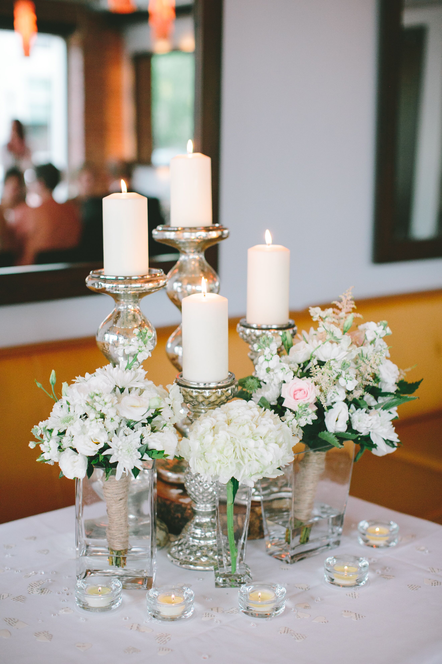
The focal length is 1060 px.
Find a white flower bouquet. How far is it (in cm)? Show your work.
Location: (110, 422)
Edge pixels: (71, 478), (152, 342)
Span in the image = √((152 − 71)² + (478 − 342)²) = 158 px
Physical span ≈ 19.8 cm
Distance from the camera = focal length × physical span ÷ span in the image = 1060 × 19.8 ÷ 158 = 132.8 cm
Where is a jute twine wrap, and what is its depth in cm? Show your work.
Location: (116, 512)
Edge pixels: (114, 475), (118, 550)
Span in the image = √((118 − 114)² + (550 − 475)²) = 75 px
Physical span ≈ 9.8 cm
Distance from the camera = focal length × physical span ÷ span in the image = 1060 × 9.8 ÷ 75 = 138.5 cm
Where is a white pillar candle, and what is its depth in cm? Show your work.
Location: (205, 337)
Edge pixels: (203, 277), (205, 381)
Span in the image = √((205 − 203)² + (381 − 277)²) = 104 px
Physical span ≈ 13.8 cm
Distance from the camera = focal length × physical span ÷ span in the image = 1060 × 13.8 ÷ 104 = 140.7 cm
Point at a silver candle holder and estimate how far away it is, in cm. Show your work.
Location: (197, 487)
Edge pixels: (194, 569), (207, 383)
Span in the image = √((207 − 194)² + (569 − 383)²) = 186 px
Physical span ≈ 26.1 cm
Distance from the camera = focal length × physical span ÷ span in the image = 1060 × 26.1 ÷ 186 = 148.7 cm
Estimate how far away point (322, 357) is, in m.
1.47
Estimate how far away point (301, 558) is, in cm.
150.5
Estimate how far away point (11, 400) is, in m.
1.98
